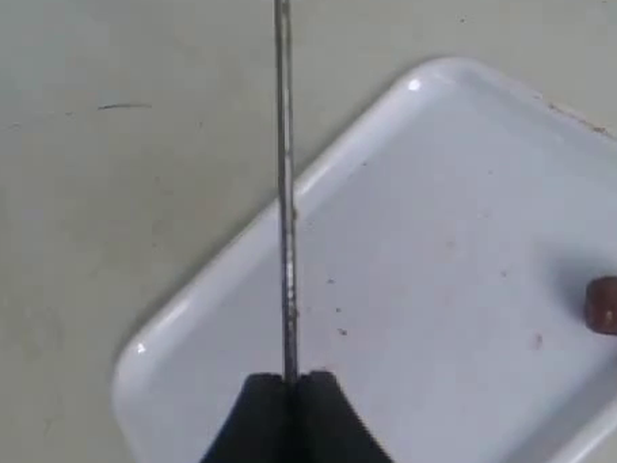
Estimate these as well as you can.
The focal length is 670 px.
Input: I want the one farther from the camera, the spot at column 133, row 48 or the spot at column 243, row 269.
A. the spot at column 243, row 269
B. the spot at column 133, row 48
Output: B.
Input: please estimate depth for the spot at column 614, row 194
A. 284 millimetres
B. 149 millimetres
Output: A.
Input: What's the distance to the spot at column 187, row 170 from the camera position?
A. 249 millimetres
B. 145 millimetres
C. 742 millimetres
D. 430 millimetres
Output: D.
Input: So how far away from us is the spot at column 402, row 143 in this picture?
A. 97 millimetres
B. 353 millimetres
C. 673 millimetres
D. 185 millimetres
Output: B.
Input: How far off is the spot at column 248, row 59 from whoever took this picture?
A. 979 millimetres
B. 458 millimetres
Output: B.
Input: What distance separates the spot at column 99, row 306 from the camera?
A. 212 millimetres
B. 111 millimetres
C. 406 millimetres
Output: C.
